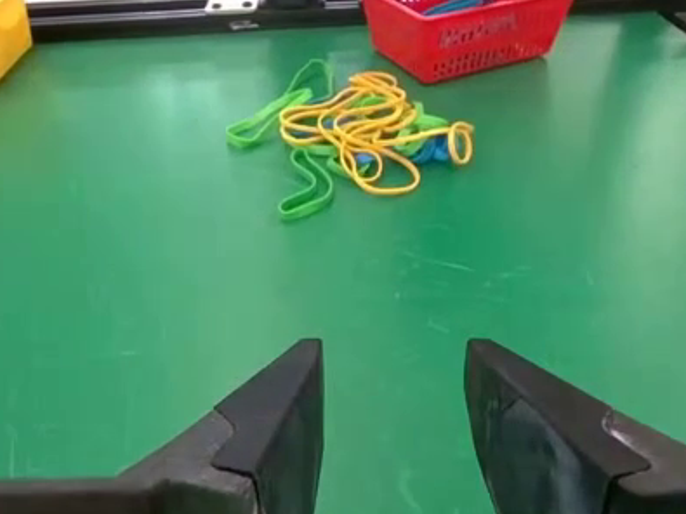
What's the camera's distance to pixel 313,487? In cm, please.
9.1 cm

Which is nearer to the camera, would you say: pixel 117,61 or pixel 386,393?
pixel 386,393

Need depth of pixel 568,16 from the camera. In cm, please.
55.9 cm

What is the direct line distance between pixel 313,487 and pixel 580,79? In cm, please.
44.5 cm

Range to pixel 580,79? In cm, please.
44.9 cm

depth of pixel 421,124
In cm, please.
36.3 cm

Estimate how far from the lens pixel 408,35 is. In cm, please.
43.6 cm

